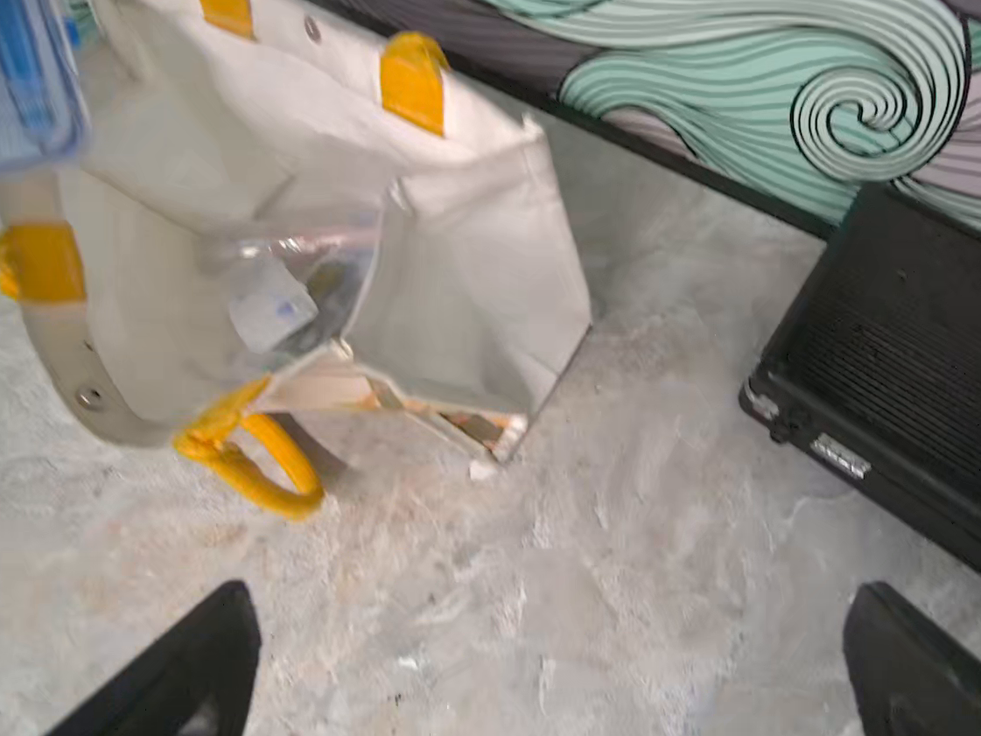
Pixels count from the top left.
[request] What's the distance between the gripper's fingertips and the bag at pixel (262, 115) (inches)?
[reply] 14.8 inches
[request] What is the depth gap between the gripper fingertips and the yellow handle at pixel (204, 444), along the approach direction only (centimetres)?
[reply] 14.0 centimetres
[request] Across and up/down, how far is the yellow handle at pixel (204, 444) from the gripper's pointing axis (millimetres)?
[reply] left 152 millimetres and down 88 millimetres
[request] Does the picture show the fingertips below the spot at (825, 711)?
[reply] no
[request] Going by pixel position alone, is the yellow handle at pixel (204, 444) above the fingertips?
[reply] yes
